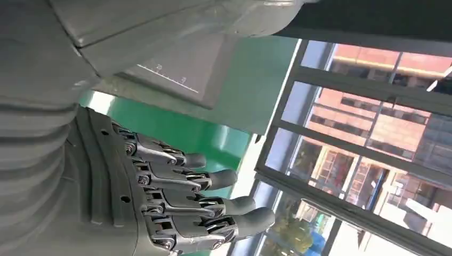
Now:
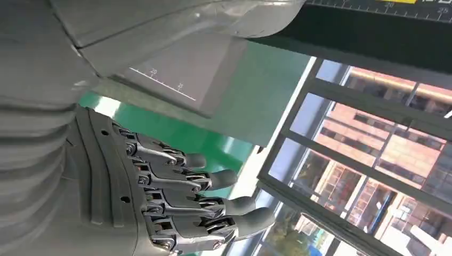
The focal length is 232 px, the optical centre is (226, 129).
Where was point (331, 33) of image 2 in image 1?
[321, 15]
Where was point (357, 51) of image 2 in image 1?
[347, 29]
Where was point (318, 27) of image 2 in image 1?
[308, 10]
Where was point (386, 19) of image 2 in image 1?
out of view
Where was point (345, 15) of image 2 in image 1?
out of view
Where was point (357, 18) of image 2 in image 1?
out of view
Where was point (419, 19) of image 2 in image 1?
out of view
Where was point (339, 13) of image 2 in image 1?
out of view
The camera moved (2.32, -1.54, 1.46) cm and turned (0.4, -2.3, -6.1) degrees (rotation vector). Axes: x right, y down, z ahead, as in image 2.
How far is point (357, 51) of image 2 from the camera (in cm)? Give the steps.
Match in image 1: (347, 29)
Lens distortion: small
With the camera's turn undone = (347, 29) rotated by (-0.4, 2.3, 6.1) degrees = (369, 43)
Shift in x = 369 - 357 = 12 px
Pixels from centre = 369 - 226 = 143 px
Depth = (focal length × move right - pixels from centre × move ahead) / shift = (232 × 2.32 - 143 × 1.46) / 12 = (538.24 - 208.78) / 12 = 329.46 / 12 = 27.5 cm
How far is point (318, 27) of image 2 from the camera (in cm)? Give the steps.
Match in image 1: (308, 10)
Lens distortion: small
With the camera's turn undone = (308, 10) rotated by (-0.4, 2.3, 6.1) degrees = (331, 20)
Shift in x = 331 - 318 = 13 px
Pixels from centre = 331 - 226 = 105 px
Depth = (focal length × move right - pixels from centre × move ahead) / shift = (232 × 2.32 - 105 × 1.46) / 13 = (538.24 - 153.3) / 13 = 384.94 / 13 = 29.6 cm
